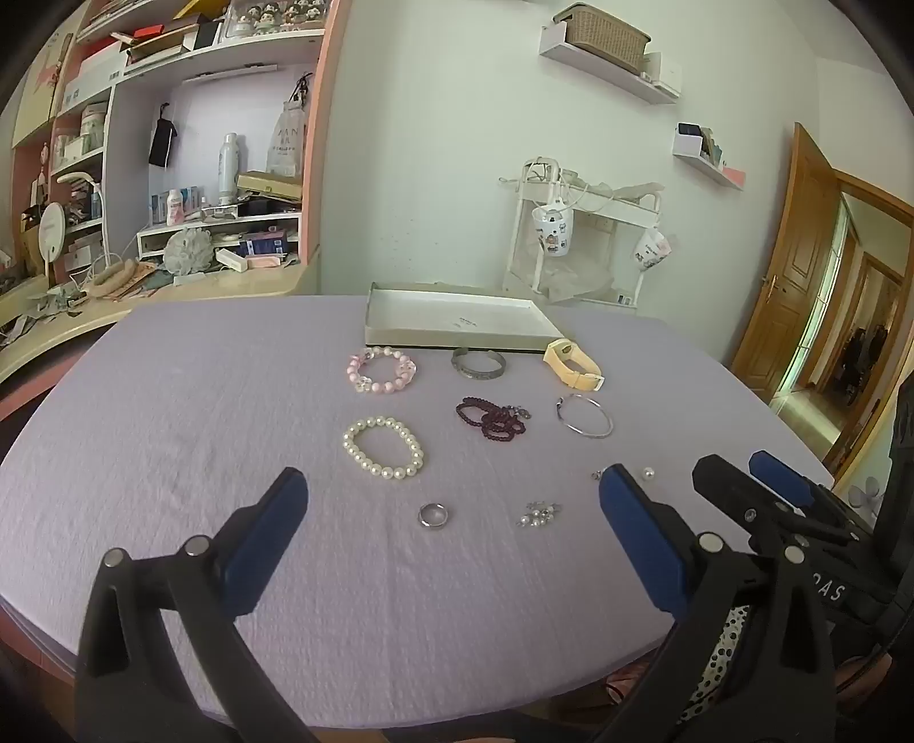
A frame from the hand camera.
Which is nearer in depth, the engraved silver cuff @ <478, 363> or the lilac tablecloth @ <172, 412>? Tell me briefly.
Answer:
The lilac tablecloth is closer to the camera.
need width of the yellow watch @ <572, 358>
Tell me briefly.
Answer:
Just about 8.5 cm.
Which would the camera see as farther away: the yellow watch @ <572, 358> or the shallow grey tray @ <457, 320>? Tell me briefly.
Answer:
The shallow grey tray is more distant.
